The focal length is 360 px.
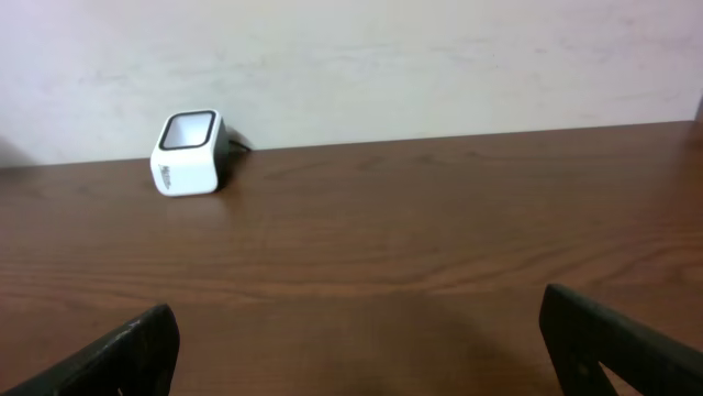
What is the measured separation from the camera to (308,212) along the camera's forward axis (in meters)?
0.448

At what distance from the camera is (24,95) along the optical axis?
57.1 centimetres

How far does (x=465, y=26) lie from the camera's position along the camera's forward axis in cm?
51.0

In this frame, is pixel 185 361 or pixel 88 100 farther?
pixel 88 100

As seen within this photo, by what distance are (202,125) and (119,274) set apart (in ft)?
0.766

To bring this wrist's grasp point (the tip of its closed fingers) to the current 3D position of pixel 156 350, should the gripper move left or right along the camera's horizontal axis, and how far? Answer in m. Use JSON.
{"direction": "left", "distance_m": 0.044}

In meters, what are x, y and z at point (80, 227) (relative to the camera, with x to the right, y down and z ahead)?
(-0.346, 0.040, 0.457)

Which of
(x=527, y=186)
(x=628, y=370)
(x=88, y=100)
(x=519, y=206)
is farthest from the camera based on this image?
(x=88, y=100)

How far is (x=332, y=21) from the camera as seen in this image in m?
0.507

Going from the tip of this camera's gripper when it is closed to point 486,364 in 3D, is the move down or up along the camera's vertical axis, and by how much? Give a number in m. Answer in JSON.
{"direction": "down", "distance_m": 0.088}

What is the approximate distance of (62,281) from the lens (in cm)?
37.1

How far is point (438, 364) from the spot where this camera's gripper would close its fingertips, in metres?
0.201

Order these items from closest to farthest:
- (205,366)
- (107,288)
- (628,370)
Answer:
(628,370)
(205,366)
(107,288)

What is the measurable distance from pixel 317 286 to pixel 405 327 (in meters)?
0.092

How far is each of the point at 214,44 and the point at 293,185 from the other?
242 millimetres

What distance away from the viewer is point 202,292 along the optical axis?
1.124 feet

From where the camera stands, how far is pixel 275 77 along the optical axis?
1.805ft

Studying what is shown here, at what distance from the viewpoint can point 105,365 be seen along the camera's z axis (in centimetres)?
6.6

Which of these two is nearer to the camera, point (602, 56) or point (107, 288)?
point (107, 288)

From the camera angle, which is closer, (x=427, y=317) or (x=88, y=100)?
(x=427, y=317)

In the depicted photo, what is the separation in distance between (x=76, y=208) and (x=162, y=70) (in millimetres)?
237

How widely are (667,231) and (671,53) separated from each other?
0.332 metres

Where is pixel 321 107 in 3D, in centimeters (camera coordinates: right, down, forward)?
(-4.4, -14.4, 57.6)

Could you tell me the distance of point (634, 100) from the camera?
0.566 metres

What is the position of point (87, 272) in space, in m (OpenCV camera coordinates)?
(-0.281, 0.082, 0.380)

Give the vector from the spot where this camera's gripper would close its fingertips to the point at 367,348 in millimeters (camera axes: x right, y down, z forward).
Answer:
(15, 84, 183)

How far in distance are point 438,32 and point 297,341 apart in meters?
0.455
